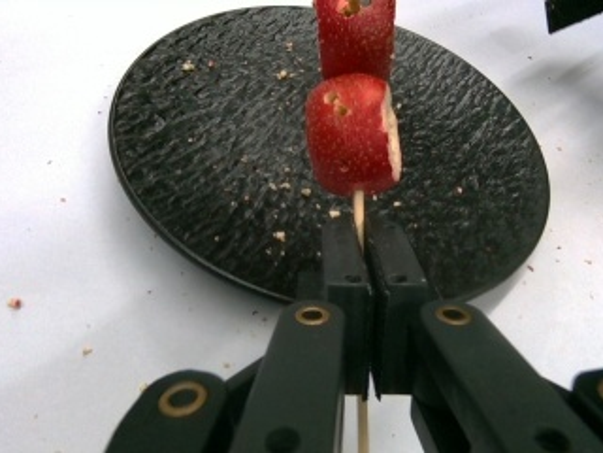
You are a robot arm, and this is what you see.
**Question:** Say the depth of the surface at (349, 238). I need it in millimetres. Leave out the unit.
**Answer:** 93

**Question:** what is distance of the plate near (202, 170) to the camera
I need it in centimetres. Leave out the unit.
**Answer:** 18

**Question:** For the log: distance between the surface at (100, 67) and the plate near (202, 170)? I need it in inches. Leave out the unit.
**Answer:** 4

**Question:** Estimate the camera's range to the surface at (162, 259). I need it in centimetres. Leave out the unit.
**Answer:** 17

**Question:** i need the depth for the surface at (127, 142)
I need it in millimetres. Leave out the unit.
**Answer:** 170

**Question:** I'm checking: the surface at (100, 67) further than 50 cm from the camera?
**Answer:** No

